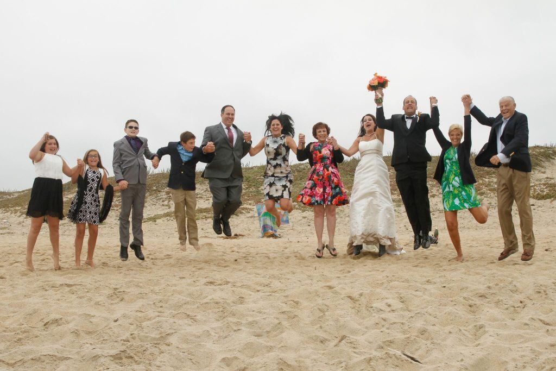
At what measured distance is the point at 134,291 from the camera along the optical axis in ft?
16.7

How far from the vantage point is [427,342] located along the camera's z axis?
12.0 ft

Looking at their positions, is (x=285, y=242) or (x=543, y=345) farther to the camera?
(x=285, y=242)

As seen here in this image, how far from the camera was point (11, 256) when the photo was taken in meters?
7.98

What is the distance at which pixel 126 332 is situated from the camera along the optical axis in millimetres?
3936

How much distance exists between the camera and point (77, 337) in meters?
3.84

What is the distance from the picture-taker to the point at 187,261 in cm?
738

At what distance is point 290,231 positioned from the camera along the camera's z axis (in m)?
13.6

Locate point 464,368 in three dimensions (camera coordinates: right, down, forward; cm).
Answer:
(127, 124, 320)

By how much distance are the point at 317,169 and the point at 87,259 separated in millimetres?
3785

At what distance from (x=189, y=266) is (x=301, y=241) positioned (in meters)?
3.74

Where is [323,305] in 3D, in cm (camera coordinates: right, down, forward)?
(45, 116, 456)

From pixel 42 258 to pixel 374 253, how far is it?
18.3 ft

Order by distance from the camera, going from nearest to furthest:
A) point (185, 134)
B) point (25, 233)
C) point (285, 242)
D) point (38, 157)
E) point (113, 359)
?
1. point (113, 359)
2. point (38, 157)
3. point (185, 134)
4. point (285, 242)
5. point (25, 233)

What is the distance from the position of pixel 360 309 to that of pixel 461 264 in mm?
2571

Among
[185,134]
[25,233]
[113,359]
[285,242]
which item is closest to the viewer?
[113,359]

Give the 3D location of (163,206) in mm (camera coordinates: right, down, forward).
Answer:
(-4629, 832, 18938)

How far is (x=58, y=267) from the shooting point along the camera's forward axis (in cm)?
664

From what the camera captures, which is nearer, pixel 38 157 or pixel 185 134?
pixel 38 157

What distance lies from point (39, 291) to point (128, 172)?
2434 millimetres

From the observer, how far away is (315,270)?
6.23 metres

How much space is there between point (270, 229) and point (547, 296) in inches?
294

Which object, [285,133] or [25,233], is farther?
[25,233]
